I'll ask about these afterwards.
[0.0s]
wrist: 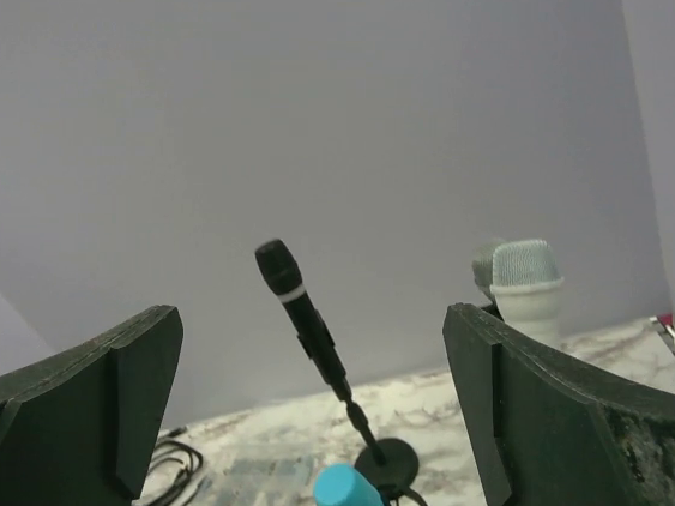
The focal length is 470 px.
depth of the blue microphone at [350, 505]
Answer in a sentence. It's about 13.2 inches away.
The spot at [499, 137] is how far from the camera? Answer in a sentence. The camera is 28.0 inches from the spot at [499, 137].
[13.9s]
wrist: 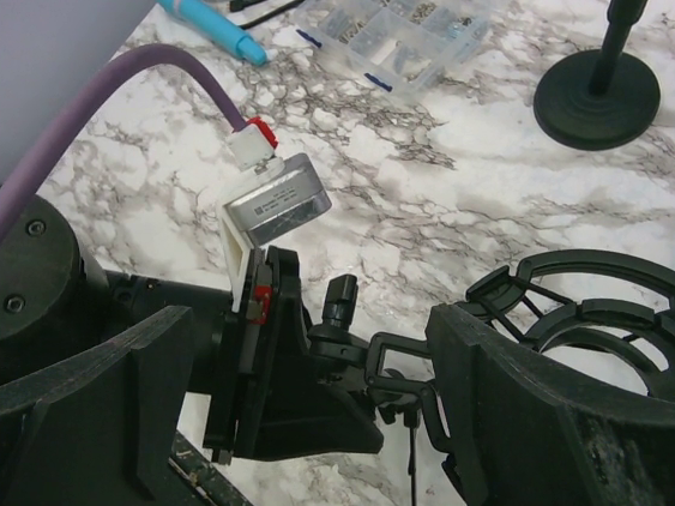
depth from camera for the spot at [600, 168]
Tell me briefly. About 17.4 inches.
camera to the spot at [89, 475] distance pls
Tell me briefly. About 3.2 inches from the camera.
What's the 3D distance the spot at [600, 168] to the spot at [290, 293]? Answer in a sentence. They're about 14.2 inches apart.
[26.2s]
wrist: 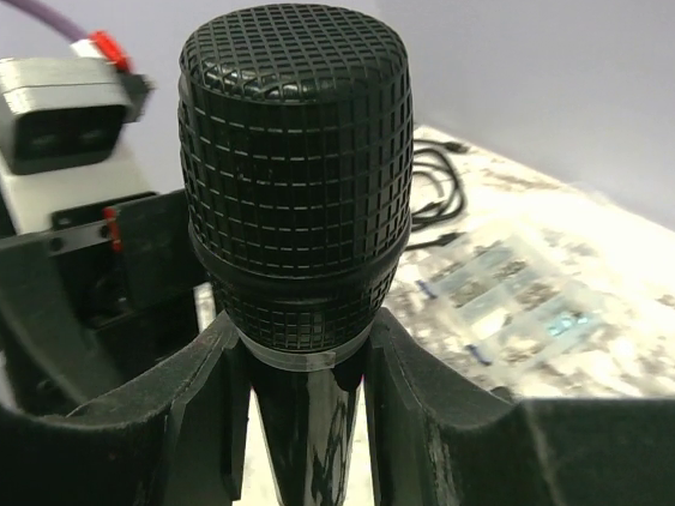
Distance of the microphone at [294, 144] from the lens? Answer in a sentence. It's about 2.6 inches away.
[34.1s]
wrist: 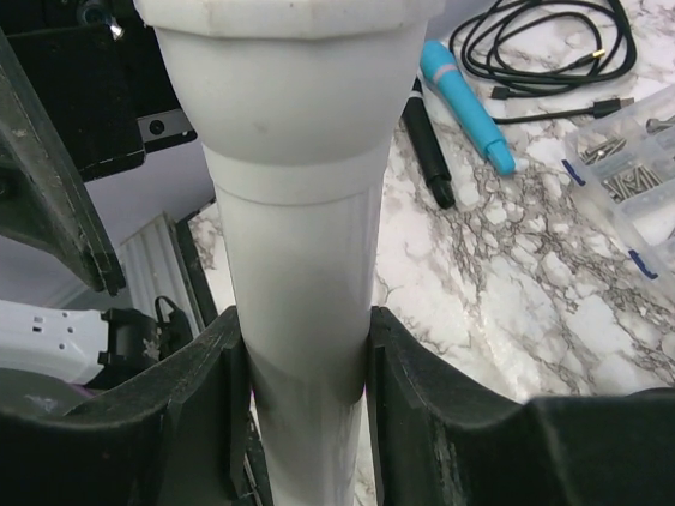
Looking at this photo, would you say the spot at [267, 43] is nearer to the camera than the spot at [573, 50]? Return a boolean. true
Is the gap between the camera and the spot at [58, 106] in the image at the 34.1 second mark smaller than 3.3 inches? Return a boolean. false
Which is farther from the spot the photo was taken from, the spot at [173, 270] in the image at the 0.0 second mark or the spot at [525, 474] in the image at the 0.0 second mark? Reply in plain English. The spot at [173, 270] in the image at the 0.0 second mark, I'd say.
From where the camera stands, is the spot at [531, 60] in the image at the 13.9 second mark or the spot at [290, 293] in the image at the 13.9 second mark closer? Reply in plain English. Going with the spot at [290, 293] in the image at the 13.9 second mark.
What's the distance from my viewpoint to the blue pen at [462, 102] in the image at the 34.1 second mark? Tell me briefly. Roughly 23.0 inches.
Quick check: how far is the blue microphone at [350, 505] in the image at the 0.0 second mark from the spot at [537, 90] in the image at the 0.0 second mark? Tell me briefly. 23.7 inches or so.
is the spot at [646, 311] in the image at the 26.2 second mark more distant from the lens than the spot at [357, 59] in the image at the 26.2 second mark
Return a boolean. true
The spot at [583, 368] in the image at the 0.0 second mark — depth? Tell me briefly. Roughly 3.6 inches.
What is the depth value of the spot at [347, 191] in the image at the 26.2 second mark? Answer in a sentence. The spot at [347, 191] in the image at the 26.2 second mark sits about 2.8 inches away.
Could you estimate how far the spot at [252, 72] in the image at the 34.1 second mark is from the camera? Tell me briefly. 2.6 inches, roughly.
